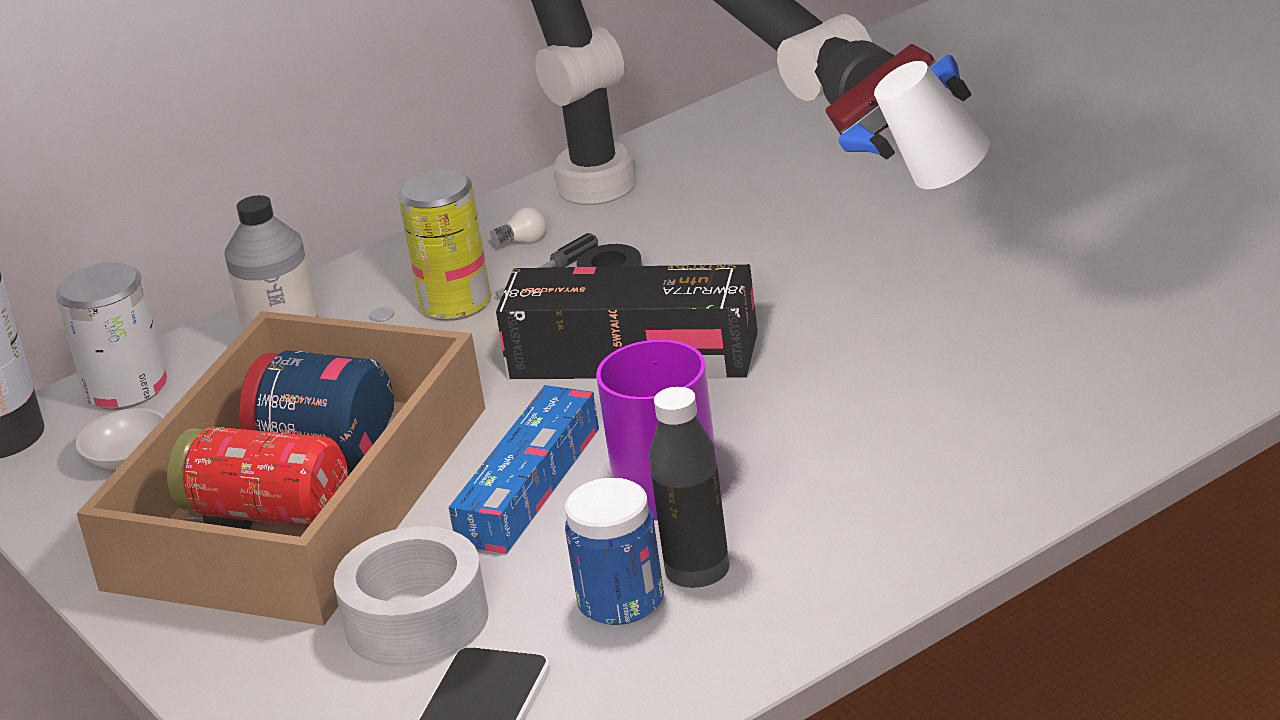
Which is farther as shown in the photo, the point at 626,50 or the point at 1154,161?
the point at 626,50

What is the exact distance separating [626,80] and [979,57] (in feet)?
1.63

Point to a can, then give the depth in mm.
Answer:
(444, 244), 2253 mm

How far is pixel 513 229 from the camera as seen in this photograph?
7.815 ft

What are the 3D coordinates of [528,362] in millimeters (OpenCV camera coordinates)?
(-95, 2, 2190)

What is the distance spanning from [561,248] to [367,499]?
0.45 meters

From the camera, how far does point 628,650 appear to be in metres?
1.87

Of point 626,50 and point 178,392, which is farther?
point 626,50

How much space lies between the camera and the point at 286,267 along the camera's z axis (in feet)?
7.32

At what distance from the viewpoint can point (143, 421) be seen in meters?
2.19

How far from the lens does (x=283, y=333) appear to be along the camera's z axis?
7.197ft

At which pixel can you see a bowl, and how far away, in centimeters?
(116, 436), 218.8 centimeters

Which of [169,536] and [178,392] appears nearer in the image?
[169,536]

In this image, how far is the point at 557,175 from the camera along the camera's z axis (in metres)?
2.46

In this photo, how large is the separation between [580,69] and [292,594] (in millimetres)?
662

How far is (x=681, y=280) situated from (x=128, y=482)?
0.49 m

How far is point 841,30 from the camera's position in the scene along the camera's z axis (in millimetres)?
2197

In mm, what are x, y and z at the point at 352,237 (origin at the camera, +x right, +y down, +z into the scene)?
(-315, -134, 2817)

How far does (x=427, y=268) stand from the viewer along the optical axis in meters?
2.27
